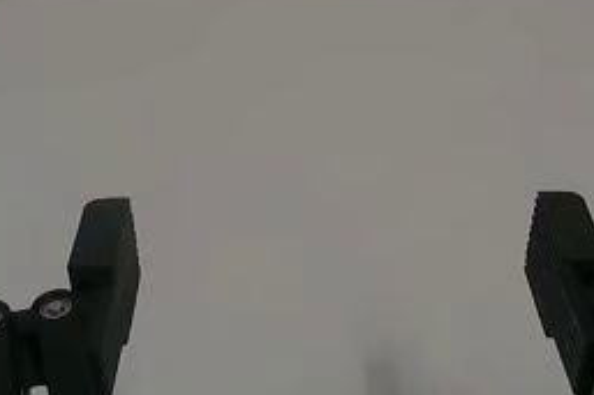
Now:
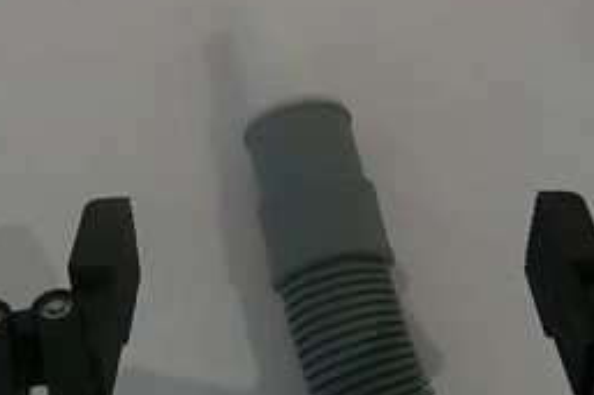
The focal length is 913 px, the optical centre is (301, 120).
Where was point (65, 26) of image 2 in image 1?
[289, 335]
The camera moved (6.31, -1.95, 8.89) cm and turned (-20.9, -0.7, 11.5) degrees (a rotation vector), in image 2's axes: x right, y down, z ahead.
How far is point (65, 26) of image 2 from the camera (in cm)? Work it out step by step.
Match in image 1: (289, 335)
Lens distortion: small
Without the rotation = (289, 335) rotated by (20.9, 0.7, -11.5) degrees = (309, -3)
Parallax in x = 309 - 65 = 244 px
Pixels from centre = 309 - 301 = 8 px
Depth = (focal length × move right - pixels from centre × move ahead) / parallax = (913 × 6.31 - 8 × 8.89) / 244 = (5761.03 - 71.12) / 244 = 5689.91 / 244 = 23.3 cm
